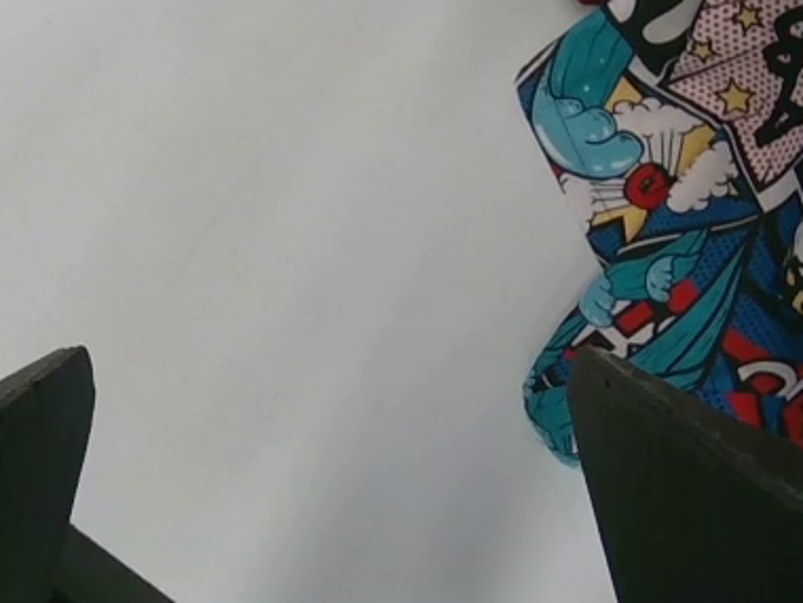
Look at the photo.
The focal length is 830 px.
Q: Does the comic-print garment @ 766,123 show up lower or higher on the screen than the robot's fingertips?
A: Higher.
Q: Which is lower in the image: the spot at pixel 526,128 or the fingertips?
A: The fingertips.
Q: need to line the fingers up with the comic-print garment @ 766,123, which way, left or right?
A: right
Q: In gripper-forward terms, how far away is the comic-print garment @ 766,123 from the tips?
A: About 9.5 inches.
